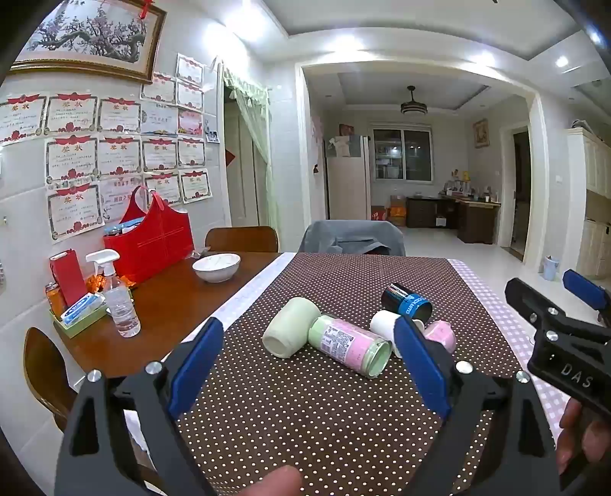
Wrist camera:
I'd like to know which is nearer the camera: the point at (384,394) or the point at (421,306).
The point at (384,394).

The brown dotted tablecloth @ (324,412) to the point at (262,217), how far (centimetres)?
243.4 cm.

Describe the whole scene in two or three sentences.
Black gripper arms with blue pads reach over a dining table where several cups and containers are grouped together. To the left are a white bowl, a red bag and a clear spray bottle, with rows of certificates on the wall above. Beyond a wide archway is another room with a refrigerator, a window and dark cabinets.

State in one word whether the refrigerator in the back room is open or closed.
Closed

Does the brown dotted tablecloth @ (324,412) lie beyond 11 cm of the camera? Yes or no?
Yes.

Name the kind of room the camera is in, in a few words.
A home dining area

